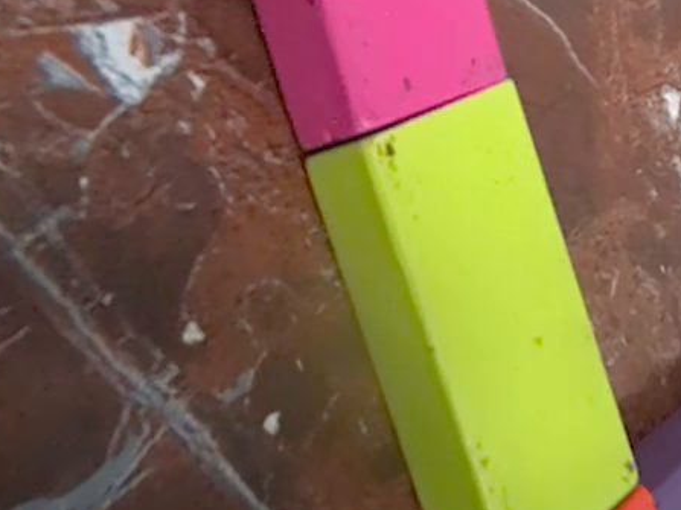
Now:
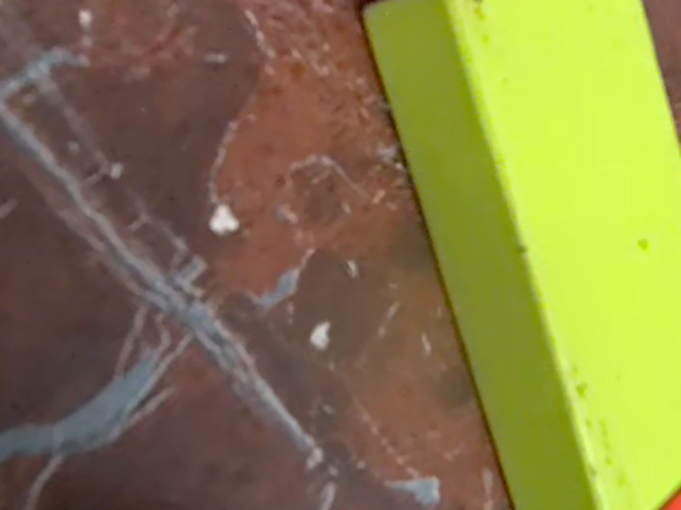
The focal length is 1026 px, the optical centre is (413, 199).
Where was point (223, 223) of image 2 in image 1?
[192, 335]
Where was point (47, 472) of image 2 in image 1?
out of view
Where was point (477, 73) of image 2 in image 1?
[391, 212]
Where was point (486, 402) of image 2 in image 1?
[413, 475]
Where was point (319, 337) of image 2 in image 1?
[270, 424]
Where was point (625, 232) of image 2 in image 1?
[521, 332]
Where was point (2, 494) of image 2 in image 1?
out of view
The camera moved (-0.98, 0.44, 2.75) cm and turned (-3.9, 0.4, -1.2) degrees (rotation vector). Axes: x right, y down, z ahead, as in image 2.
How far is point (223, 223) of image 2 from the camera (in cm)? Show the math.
In image 1: (192, 335)
Lens distortion: small, but non-square pixels can throw off triangulation
Depth by eye: about 9.9 cm
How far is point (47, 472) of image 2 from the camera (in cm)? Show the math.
In image 1: out of view, so can't triangulate
Depth by eye: about 8.7 cm
